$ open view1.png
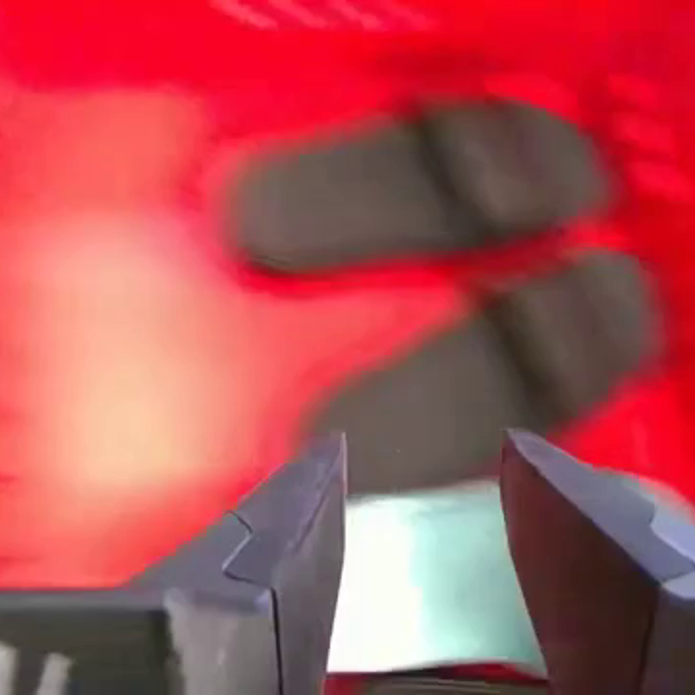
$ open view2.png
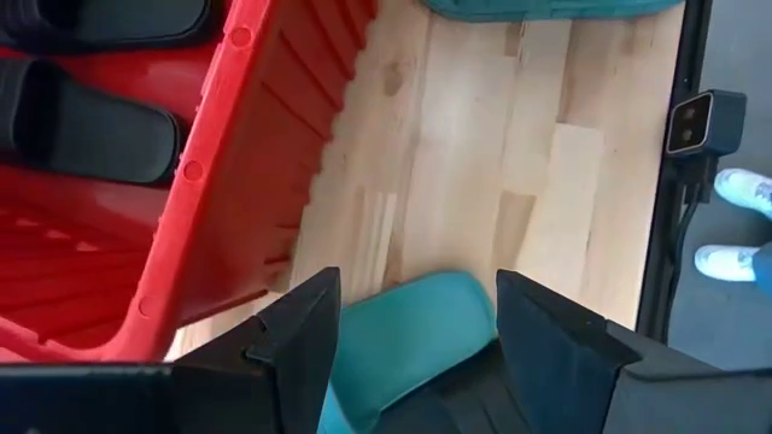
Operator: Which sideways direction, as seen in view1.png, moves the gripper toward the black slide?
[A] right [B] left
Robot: [A] right
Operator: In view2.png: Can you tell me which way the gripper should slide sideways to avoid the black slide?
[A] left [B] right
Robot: [B] right
